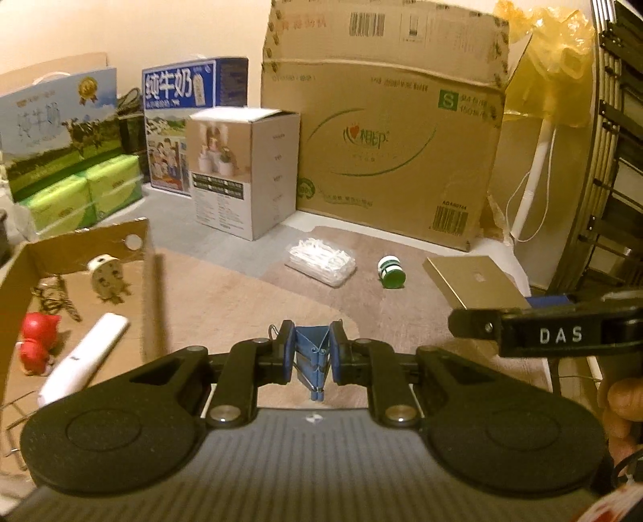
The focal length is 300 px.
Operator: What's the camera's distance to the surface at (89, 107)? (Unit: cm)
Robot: 40.3
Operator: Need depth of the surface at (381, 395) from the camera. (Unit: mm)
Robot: 67
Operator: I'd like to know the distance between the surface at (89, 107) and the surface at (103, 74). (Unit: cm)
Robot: 7.2
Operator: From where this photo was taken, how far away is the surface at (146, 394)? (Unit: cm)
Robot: 6.1
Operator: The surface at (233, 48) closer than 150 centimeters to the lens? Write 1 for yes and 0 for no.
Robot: 1
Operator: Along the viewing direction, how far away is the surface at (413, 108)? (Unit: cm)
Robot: 38.5
